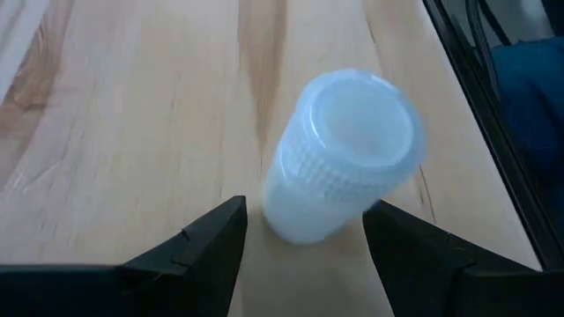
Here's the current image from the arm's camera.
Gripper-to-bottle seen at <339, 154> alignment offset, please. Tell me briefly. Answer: Move 0.2cm to the right and 3.6cm up.
